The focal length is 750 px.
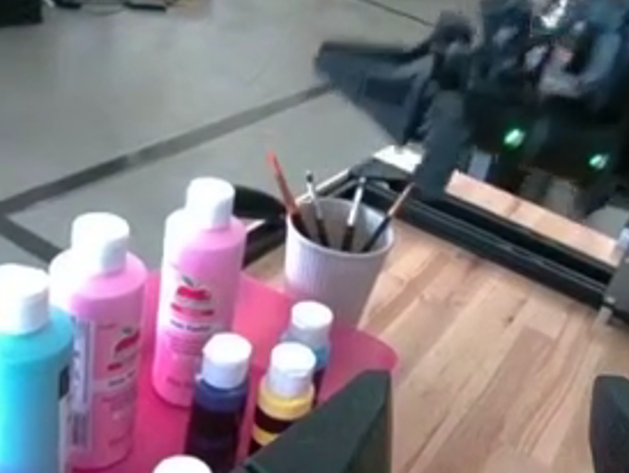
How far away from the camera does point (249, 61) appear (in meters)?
3.852

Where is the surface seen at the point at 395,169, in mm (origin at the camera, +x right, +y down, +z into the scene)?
(99, -80, 902)

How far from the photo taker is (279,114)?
10.965 feet

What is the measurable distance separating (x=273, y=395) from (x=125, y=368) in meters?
0.086

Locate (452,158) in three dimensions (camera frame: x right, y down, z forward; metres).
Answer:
(0.080, -0.045, 0.425)

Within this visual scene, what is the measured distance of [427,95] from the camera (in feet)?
1.512

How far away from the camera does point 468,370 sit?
2.051ft

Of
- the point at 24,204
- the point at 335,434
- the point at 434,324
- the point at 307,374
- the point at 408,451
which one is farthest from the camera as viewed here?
the point at 24,204

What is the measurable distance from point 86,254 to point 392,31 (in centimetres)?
464.1

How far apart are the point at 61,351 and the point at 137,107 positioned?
112.58 inches

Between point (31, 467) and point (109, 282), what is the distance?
0.331ft

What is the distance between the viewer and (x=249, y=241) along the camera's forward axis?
2.362 feet

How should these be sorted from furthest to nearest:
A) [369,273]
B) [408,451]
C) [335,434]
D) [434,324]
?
[434,324], [369,273], [408,451], [335,434]

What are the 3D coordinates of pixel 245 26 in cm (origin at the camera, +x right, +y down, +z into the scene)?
(-36.0, -115.0, 430.4)

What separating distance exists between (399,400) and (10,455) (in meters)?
0.291

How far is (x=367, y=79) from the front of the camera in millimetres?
477

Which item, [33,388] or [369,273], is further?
[369,273]

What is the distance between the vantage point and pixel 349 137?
10.709ft

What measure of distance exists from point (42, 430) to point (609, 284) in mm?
573

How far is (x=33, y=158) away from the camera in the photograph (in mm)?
2610

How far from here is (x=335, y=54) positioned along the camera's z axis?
485mm

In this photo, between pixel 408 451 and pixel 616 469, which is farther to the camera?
pixel 408 451

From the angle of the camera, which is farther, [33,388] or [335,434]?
[33,388]
